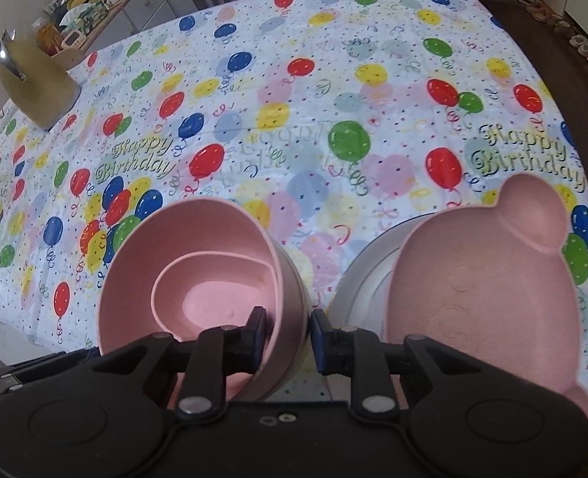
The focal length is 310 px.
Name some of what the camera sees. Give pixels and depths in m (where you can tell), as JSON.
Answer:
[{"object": "smaller pink bowl", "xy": [220, 284], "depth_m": 0.167}, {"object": "gold jug", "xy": [36, 80]}, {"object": "large pink bowl", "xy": [136, 292], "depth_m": 0.152}, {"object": "pink bear-shaped plate", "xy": [482, 284], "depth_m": 0.211}, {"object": "white plate", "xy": [361, 275], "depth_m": 0.236}, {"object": "balloon-print tablecloth", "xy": [336, 83], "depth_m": 0.350}]

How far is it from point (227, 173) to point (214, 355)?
28.2 cm

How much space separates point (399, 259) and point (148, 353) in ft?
0.599

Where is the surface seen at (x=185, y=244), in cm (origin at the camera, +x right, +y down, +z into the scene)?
(-5.9, 0.3, 16.2)

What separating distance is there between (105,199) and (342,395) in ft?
1.262

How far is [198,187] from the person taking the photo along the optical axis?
0.338 m

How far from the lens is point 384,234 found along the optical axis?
0.233m

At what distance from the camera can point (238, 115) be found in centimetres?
36.4

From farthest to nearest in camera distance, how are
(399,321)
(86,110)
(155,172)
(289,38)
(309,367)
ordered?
(86,110), (289,38), (155,172), (309,367), (399,321)

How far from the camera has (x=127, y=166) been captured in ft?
1.253

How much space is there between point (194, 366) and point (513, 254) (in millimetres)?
241

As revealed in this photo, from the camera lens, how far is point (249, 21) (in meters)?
0.459

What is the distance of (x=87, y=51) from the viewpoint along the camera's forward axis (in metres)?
0.641

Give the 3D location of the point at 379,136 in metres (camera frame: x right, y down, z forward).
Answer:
(0.091, -0.109, 0.309)

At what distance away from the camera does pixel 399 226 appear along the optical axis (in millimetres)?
232

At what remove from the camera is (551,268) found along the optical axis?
17.7 centimetres

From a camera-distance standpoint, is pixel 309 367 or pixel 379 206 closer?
pixel 309 367

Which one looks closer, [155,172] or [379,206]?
[379,206]
